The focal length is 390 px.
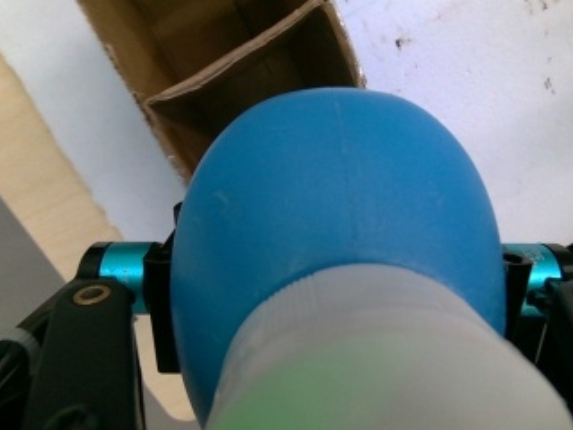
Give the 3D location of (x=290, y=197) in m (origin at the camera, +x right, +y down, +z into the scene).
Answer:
(0.001, -0.004, 0.081)

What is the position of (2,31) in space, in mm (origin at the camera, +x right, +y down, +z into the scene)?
(-232, -151, 312)

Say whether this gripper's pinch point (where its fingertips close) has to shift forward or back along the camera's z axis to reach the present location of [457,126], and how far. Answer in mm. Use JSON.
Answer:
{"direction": "forward", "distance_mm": 242}

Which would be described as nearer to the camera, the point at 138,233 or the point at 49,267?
the point at 138,233

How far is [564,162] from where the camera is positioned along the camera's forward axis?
370mm

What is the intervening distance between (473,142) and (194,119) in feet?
0.827

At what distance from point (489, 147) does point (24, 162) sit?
42.6cm

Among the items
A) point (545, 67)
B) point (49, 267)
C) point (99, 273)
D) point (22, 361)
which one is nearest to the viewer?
point (22, 361)

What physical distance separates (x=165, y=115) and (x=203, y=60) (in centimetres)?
14.8

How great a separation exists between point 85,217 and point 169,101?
0.219 metres

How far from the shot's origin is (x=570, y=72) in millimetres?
349

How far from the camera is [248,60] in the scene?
22.2 centimetres

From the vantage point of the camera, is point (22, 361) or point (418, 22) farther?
point (418, 22)

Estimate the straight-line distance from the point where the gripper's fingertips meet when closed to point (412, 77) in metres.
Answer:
0.280

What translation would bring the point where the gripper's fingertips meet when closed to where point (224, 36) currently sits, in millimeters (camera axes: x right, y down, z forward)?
(-61, -156, 210)

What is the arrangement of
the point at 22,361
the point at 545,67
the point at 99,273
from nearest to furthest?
the point at 22,361 → the point at 99,273 → the point at 545,67

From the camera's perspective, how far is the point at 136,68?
0.650 feet

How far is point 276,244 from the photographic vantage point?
0.078 meters

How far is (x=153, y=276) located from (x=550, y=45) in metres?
0.399

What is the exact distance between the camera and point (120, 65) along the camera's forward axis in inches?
6.78

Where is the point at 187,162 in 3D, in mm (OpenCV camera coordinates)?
(-51, -27, 198)

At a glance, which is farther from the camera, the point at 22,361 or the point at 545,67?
the point at 545,67

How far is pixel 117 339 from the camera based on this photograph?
0.070m

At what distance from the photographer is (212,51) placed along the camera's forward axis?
324 mm

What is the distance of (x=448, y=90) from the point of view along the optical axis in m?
0.345

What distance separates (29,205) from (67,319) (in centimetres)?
34.2

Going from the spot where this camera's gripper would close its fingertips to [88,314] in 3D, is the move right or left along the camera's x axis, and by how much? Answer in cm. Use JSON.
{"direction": "left", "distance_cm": 4.9}
